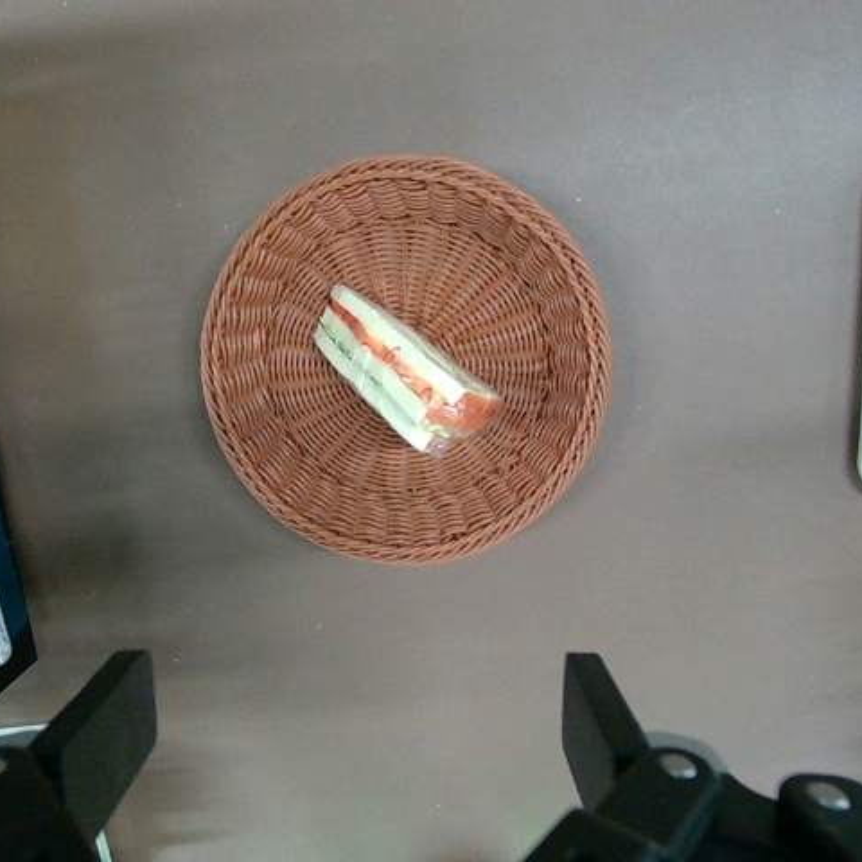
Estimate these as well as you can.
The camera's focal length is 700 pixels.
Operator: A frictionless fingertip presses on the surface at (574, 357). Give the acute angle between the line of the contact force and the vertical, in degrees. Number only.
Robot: 61
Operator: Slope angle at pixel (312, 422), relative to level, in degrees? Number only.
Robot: 1
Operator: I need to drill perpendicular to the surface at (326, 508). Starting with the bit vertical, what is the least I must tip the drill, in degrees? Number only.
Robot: 57
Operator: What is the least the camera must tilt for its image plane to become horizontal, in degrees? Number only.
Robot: 13
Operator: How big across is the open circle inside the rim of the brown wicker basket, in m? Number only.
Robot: 0.274
